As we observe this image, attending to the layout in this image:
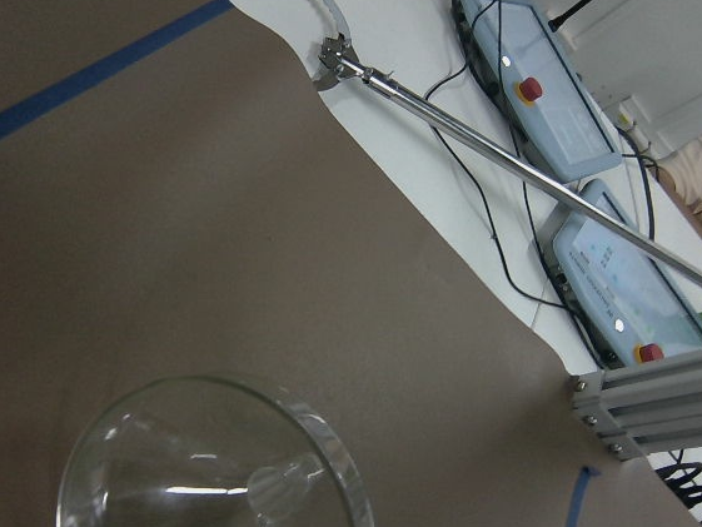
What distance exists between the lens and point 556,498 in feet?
1.238

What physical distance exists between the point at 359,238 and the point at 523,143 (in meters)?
0.456

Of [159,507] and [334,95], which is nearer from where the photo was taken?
[159,507]

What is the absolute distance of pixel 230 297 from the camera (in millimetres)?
284

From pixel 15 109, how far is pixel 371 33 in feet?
1.502

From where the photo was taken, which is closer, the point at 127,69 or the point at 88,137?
the point at 88,137

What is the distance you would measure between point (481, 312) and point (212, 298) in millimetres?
200

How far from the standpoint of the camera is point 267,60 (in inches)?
14.28

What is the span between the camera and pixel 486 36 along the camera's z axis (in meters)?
0.731

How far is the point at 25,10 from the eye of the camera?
0.899 feet

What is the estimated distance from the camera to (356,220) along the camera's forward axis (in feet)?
1.177

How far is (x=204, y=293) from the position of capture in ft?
0.906

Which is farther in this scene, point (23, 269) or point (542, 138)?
point (542, 138)

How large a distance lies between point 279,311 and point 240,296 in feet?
0.074

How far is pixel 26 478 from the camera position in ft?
0.671

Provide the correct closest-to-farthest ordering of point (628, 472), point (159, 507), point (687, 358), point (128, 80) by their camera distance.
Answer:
point (159, 507), point (128, 80), point (687, 358), point (628, 472)

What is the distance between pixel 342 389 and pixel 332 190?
12.2 centimetres

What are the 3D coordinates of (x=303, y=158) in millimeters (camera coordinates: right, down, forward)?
(-29, -63, 351)

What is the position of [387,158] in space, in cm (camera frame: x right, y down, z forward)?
(3.5, -10.3, 57.2)

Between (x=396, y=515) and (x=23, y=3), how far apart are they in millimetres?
310

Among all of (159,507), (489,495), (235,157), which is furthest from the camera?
(489,495)

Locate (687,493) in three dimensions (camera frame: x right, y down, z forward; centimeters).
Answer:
(32.5, 22.2, 56.2)

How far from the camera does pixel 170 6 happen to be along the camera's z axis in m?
0.331
